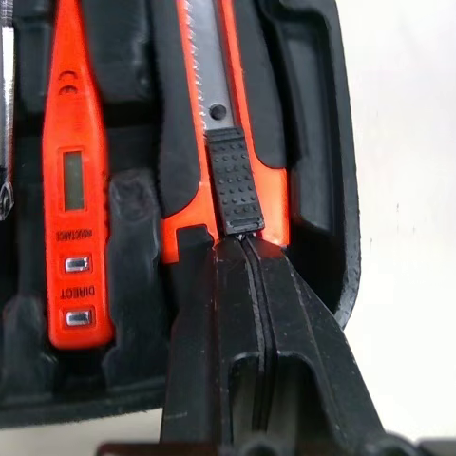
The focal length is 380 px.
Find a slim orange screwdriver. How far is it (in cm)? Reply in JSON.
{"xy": [73, 190], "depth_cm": 9.8}
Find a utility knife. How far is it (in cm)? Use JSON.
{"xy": [211, 95], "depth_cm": 10.3}
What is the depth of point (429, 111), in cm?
12.1
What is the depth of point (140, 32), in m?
0.103
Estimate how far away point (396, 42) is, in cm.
12.4
